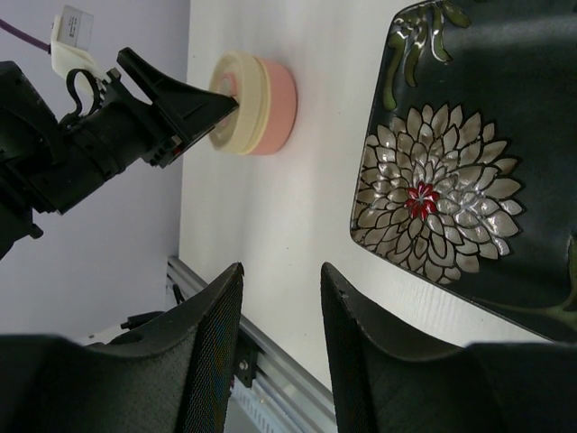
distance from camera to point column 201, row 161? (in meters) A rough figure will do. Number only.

0.65

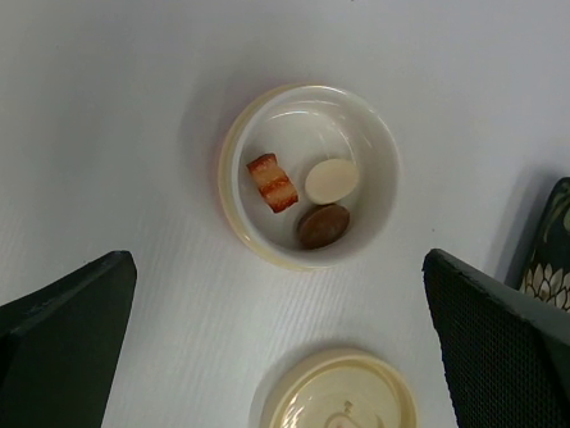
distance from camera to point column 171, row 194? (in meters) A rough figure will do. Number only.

0.32

